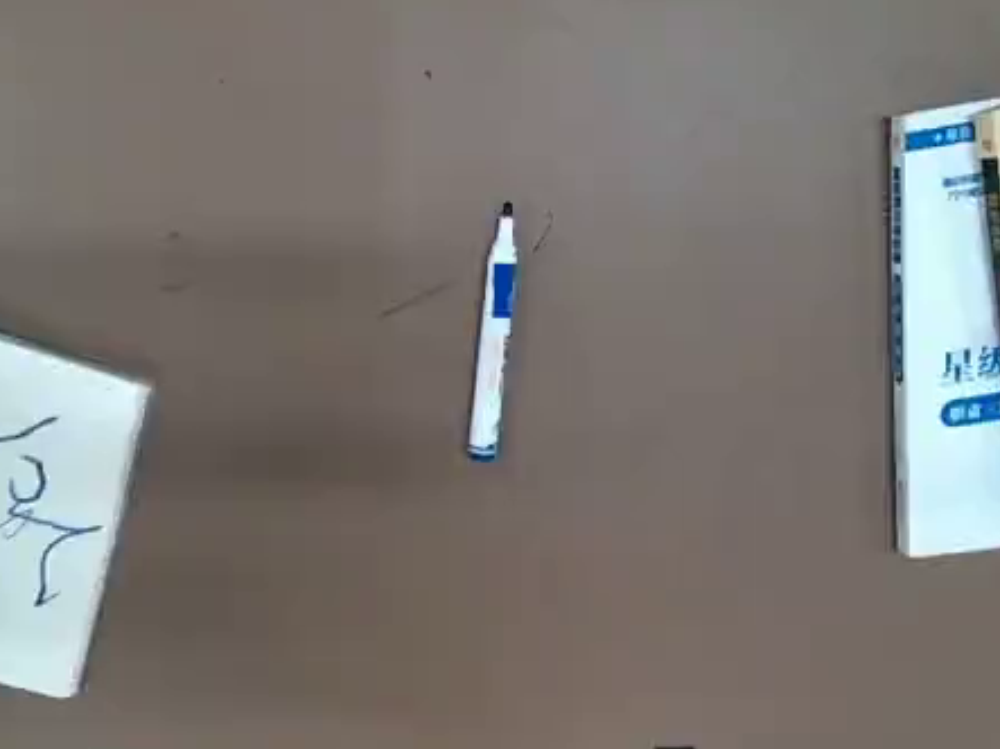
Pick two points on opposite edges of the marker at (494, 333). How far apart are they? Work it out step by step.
Actual size ~ 13.8 cm
Endpoints: (481, 461), (509, 201)
Size in the image = sqrt((509 - 481)**2 + (461 - 201)**2) = 262 px
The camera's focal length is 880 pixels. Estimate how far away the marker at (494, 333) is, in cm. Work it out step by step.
Depth = focal length * actual size / size in the image = 880 * 13.8 / 262 = 46.4 cm
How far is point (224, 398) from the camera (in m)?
0.486
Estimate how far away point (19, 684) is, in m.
0.535
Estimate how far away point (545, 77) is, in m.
0.433
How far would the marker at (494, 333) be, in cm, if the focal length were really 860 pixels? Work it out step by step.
Depth = focal length * actual size / size in the image = 860 * 13.8 / 262 = 45.3 cm
